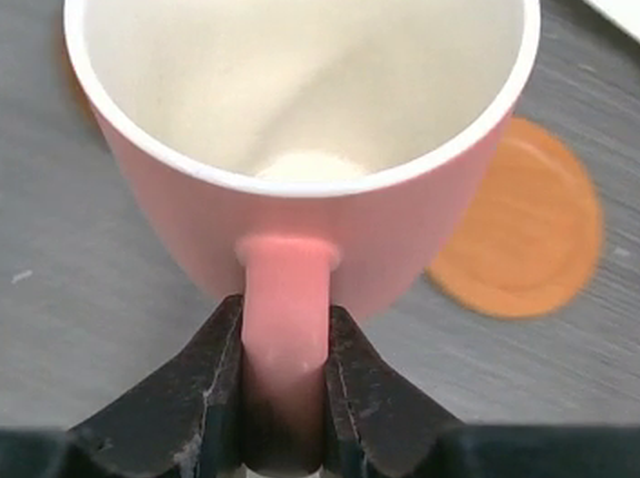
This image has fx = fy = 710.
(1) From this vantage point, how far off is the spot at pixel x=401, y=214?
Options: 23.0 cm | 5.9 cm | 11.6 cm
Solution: 11.6 cm
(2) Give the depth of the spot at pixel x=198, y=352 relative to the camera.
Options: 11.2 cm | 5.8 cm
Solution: 11.2 cm
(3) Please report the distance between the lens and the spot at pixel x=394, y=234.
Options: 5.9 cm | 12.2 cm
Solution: 12.2 cm
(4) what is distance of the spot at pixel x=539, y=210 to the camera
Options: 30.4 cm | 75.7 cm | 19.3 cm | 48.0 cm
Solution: 30.4 cm
